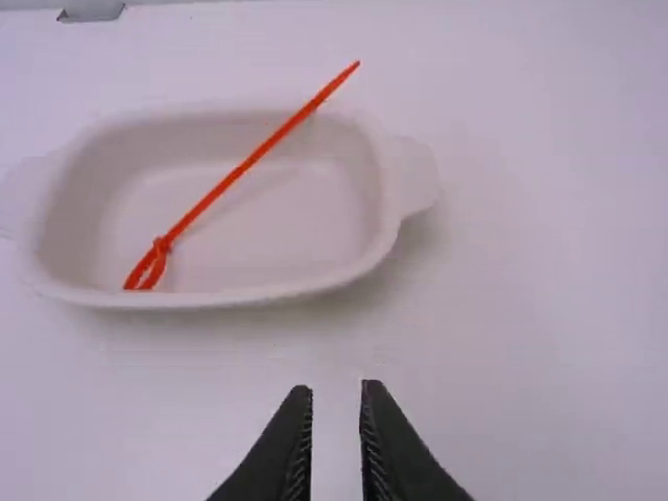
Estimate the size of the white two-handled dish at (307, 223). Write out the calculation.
Real size ≈ 22.1 cm
Edges: (17, 219), (439, 191)
Size in pixels = √((439 − 17)² + (219 − 191)²) = 423 px
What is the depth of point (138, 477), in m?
0.177
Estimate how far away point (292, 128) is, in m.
0.271
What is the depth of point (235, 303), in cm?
18.2
